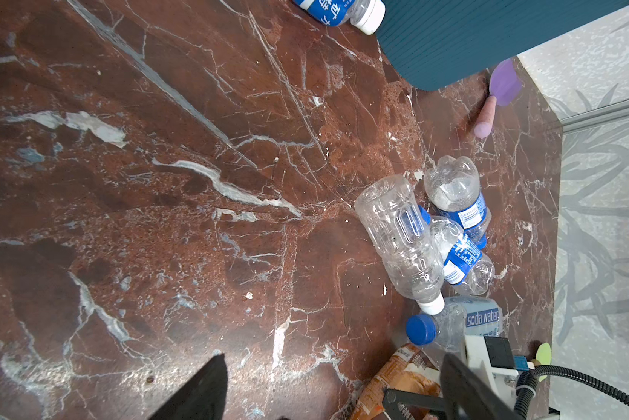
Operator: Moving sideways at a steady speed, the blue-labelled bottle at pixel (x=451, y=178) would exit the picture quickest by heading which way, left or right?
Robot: right
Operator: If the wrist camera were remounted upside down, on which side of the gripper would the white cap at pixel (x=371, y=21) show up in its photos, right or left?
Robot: left
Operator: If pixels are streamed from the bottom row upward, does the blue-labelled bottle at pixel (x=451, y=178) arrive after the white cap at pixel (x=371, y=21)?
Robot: no
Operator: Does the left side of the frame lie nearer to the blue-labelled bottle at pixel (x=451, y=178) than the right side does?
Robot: no
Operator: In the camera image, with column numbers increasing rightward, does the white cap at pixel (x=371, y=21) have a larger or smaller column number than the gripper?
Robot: larger
